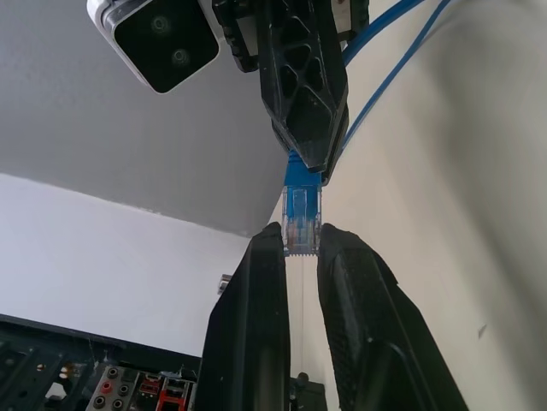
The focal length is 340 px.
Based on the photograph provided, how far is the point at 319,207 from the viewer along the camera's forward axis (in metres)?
0.10

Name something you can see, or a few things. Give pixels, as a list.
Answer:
- clear plug [301, 219]

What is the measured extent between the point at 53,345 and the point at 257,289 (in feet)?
0.86

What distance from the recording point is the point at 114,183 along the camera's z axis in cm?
81.3

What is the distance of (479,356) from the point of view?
0.460 feet

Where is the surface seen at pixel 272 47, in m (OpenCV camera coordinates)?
(0.000, -0.049, 0.103)

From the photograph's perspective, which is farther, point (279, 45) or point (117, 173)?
point (117, 173)

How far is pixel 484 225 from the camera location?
0.16 metres

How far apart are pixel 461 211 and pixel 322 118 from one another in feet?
0.40

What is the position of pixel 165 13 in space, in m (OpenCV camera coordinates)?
(-0.044, -0.079, 0.137)

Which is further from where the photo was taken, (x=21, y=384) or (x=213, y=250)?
(x=213, y=250)

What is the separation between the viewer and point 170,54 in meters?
0.15

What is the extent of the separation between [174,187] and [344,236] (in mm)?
760

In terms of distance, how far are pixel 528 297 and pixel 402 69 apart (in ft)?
0.75

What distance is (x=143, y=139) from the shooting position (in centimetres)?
72.0

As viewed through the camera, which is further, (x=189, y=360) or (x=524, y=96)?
(x=189, y=360)

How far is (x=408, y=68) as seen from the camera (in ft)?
0.94

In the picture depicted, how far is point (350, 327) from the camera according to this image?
2.57 inches
